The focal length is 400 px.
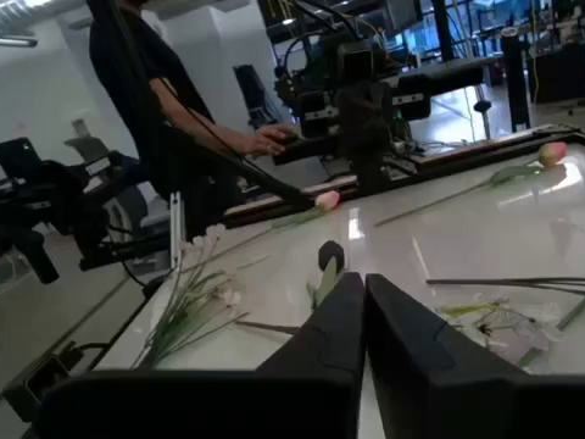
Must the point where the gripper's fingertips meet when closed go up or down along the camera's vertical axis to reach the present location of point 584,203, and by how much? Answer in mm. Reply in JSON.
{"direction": "up", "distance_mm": 40}

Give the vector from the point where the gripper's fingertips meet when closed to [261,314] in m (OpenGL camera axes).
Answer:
(-0.056, -0.091, -0.359)

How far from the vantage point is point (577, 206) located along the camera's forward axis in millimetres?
453

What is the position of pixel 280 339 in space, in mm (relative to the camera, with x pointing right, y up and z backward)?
(-11, -122, -404)

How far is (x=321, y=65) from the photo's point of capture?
607 mm

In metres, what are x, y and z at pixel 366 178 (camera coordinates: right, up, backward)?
(0.139, 0.076, -0.736)

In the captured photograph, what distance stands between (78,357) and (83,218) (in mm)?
450

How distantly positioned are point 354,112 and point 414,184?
0.793 ft

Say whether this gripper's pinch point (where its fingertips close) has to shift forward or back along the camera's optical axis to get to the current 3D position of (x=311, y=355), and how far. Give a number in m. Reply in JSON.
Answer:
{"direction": "back", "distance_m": 0.046}

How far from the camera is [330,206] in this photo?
2.373 feet

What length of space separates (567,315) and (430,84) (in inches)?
15.11

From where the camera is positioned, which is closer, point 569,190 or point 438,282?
point 438,282

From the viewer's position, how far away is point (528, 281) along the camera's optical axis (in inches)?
13.80

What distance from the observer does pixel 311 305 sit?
447 mm

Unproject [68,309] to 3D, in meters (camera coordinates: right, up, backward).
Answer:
(-1.669, -0.673, -3.111)

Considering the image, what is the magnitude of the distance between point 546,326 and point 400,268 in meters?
0.19

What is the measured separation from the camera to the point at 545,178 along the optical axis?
555 mm

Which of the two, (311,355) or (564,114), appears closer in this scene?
(311,355)

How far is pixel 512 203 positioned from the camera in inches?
20.31

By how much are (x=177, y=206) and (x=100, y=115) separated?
5034 mm

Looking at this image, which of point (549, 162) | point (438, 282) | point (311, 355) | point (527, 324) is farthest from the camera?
point (549, 162)

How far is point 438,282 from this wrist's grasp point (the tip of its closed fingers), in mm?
330

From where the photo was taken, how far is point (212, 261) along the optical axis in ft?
2.22

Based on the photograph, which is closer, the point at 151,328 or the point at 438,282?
the point at 438,282

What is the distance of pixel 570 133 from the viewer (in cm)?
66.2

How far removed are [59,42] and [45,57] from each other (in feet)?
0.80

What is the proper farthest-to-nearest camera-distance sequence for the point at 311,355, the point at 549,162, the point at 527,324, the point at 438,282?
the point at 549,162 > the point at 438,282 > the point at 527,324 > the point at 311,355
